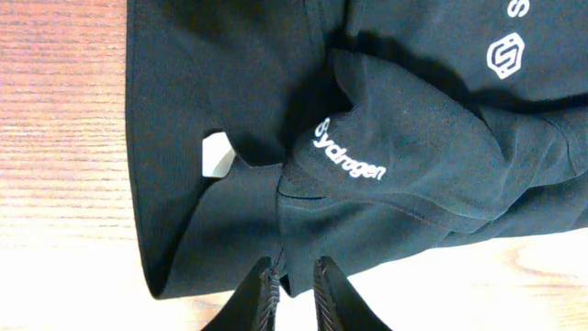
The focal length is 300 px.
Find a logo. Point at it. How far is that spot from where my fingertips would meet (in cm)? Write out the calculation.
Where the fingertips would meet: pixel (293, 271), depth ≈ 9.5 cm
Logo: pixel (505, 50), depth ≈ 16.4 cm
Forward = object depth − fingertip depth = 16.4 − 9.5 = 6.9 cm
Right of the fingertips ≈ 11.8 cm
Down from the fingertips ≈ -9.8 cm
Total distance = √(forward² + right² + down²) = √(6.9² + 11.8² + (-9.8)²) = 16.8 cm
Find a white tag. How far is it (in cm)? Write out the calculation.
Position in the image: (217, 148)
Edges: (202, 155), (234, 155)
Apparent size = 234 − 202 = 32 px
Actual size ≈ 1.8 cm
Distance from the camera = focal length × actual size ÷ apparent size = 300 × 1.8 ÷ 32 = 16.9 cm
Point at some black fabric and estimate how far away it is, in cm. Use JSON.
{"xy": [460, 170], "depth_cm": 15.8}
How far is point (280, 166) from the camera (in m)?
0.167
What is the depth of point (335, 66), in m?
0.144
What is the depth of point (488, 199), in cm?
17.6
